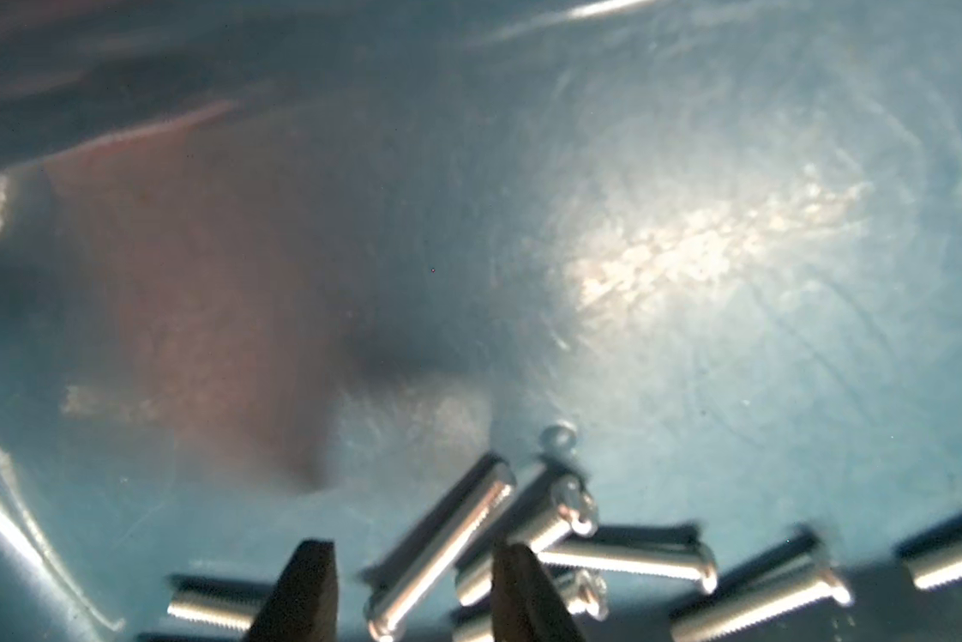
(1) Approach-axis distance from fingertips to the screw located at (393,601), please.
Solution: roughly 0.013 metres
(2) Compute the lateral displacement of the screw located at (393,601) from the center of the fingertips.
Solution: left: 0.003 metres
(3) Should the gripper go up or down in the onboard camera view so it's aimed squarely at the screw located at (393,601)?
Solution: down
